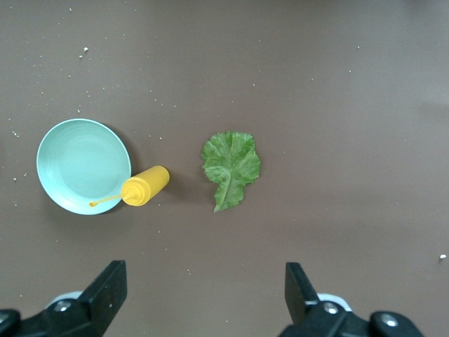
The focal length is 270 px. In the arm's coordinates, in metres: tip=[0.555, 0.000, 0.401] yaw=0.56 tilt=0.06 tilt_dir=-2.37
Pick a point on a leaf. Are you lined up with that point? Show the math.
Leaf: pixel (231, 165)
Going straight down, the gripper lands at: (230, 174)
Offset right in the image ≈ 0.003 m
Offset up in the image ≈ 0.018 m
Image right, in the arm's axes = (cos(yaw), sin(yaw)) = (cos(0.56), sin(0.56)) = (0.847, 0.531)
Image up, in the arm's axes = (-sin(yaw), cos(yaw)) = (-0.531, 0.847)
Move = offset right × image right + offset up × image up = 0.003 × (0.847, 0.531) + 0.018 × (-0.531, 0.847) = (-0.007, 0.017) m
New position = tip + move = (0.555, 0.000) + (-0.007, 0.017) = (0.548, 0.017) m
Length of the move = √((-0.007)² + 0.017²) = 0.018 m
Lined up (within 0.02 m)? 0.018 < 0.02, so yes
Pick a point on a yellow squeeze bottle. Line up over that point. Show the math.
Yellow squeeze bottle: pixel (142, 186)
Going straight down, the gripper lands at: (230, 174)
Offset right in the image ≈ -0.133 m
Offset up in the image ≈ 0.001 m
Image right, in the arm's axes = (cos(yaw), sin(yaw)) = (cos(0.56), sin(0.56)) = (0.847, 0.531)
Image up, in the arm's axes = (-sin(yaw), cos(yaw)) = (-0.531, 0.847)
Move = offset right × image right + offset up × image up = -0.133 × (0.847, 0.531) + 0.001 × (-0.531, 0.847) = (-0.113, -0.070) m
New position = tip + move = (0.555, 0.000) + (-0.113, -0.070) = (0.442, -0.070) m
Length of the move = √((-0.113)² + (-0.070)²) = 0.133 m
Lined up already (within 0.02 m)? 0.133 ≥ 0.02, so no
